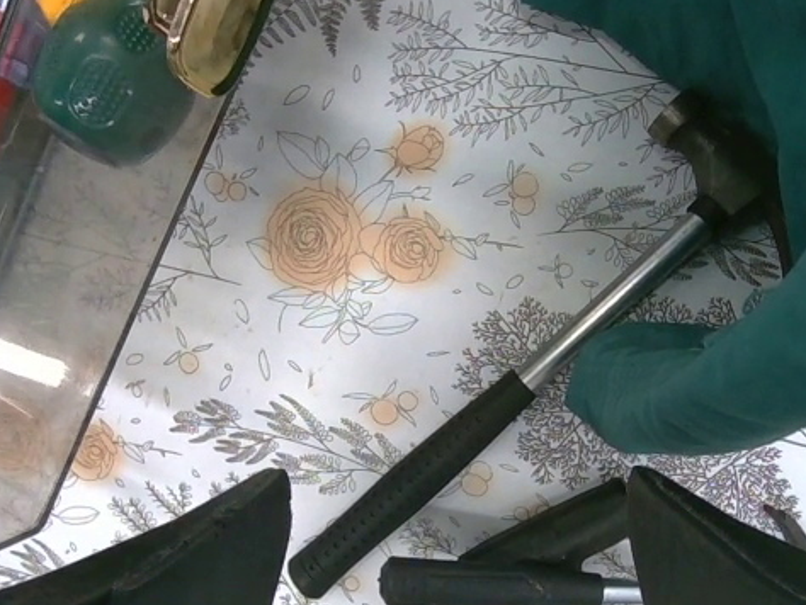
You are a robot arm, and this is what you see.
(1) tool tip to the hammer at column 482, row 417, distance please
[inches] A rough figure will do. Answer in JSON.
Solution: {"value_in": 4}
